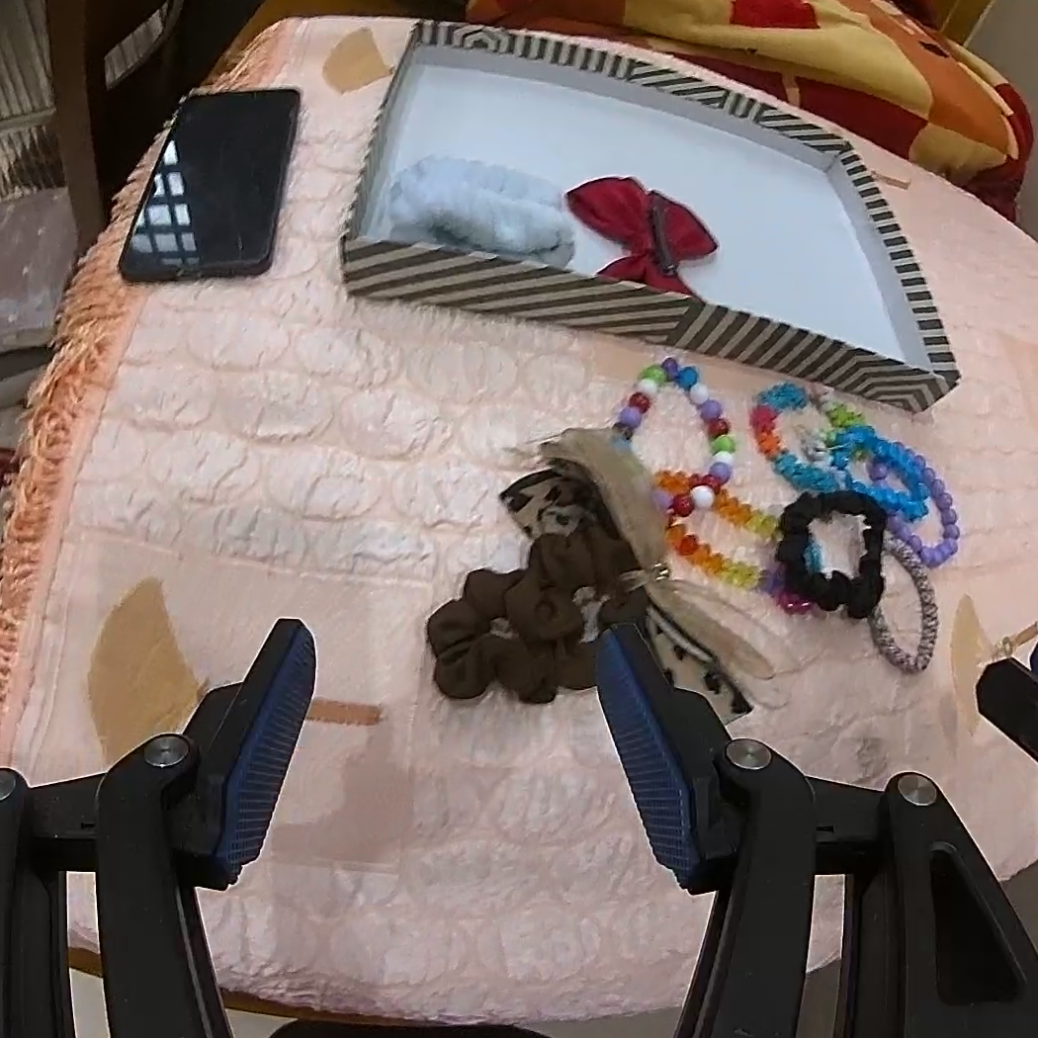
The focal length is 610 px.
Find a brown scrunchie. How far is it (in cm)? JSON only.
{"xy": [546, 654], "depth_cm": 18.6}
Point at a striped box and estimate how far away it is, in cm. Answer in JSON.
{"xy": [387, 271], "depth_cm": 23.4}
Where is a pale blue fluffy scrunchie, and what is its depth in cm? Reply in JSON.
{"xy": [441, 199], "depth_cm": 22.5}
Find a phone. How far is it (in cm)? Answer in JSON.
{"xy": [216, 190], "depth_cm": 26.2}
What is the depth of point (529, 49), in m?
0.318
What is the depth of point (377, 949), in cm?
15.5
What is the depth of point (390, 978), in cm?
15.1
